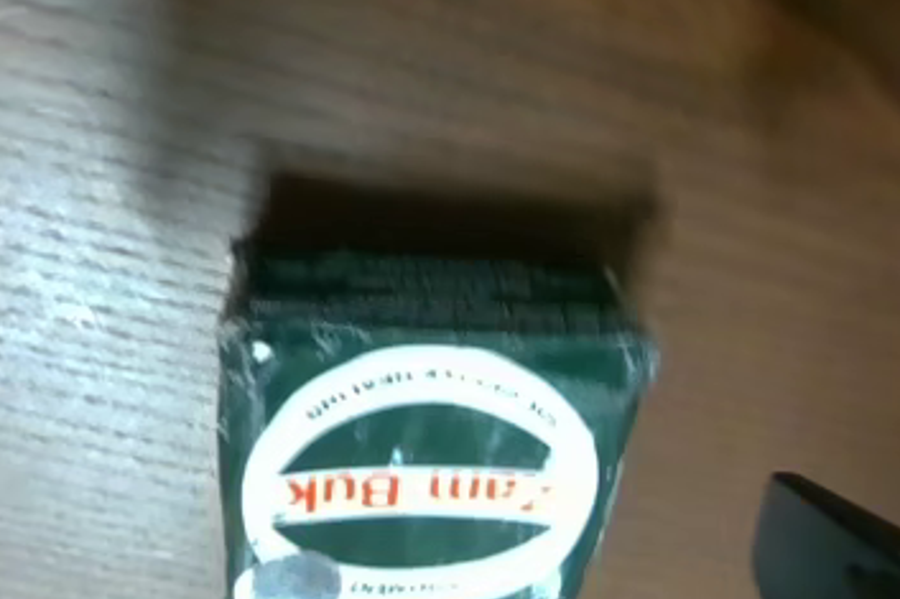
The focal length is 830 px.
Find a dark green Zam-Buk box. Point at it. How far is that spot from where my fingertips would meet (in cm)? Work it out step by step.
Where the fingertips would meet: pixel (342, 570), depth ≈ 9.5 cm
Dark green Zam-Buk box: pixel (439, 358), depth ≈ 11.5 cm
Forward = object depth - fingertip depth = 11.5 - 9.5 = 2.0 cm
Right of the fingertips ≈ 1.3 cm
Down from the fingertips ≈ -2.2 cm
Total distance = √(forward² + right² + down²) = √(2.0² + 1.3² + (-2.2)²) = 3.2 cm
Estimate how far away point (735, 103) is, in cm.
12.8
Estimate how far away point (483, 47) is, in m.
0.122
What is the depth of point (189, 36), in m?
0.119
